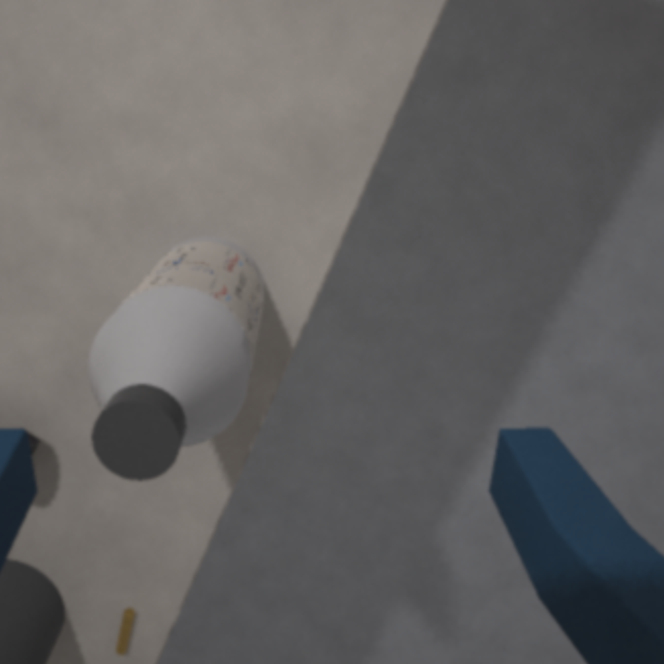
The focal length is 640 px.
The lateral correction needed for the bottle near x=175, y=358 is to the left.
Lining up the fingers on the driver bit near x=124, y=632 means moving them 10 cm left and 33 cm down.
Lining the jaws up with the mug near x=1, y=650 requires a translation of 16 cm left and 28 cm down.
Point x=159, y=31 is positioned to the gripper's left.
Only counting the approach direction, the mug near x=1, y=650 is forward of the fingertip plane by 17 cm.
